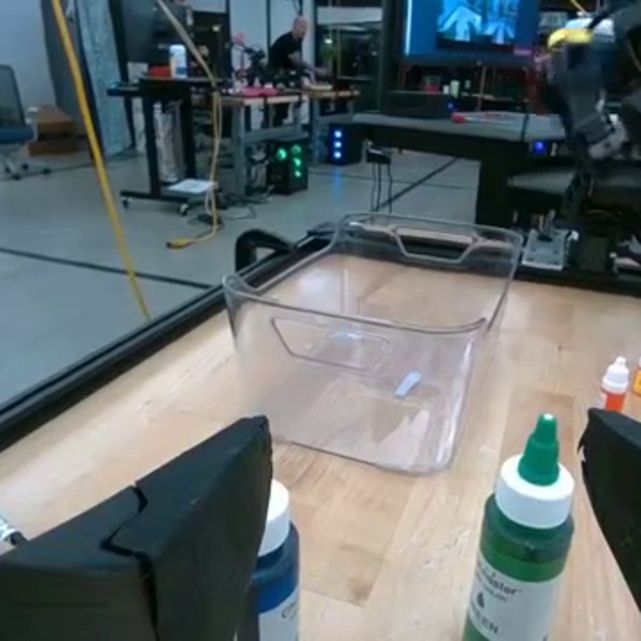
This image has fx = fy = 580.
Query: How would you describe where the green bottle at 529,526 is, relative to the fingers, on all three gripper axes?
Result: Right: 48 millimeters, then down: 85 millimeters, then forward: 77 millimeters.
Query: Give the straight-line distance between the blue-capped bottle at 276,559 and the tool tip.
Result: Approx. 124 millimeters.
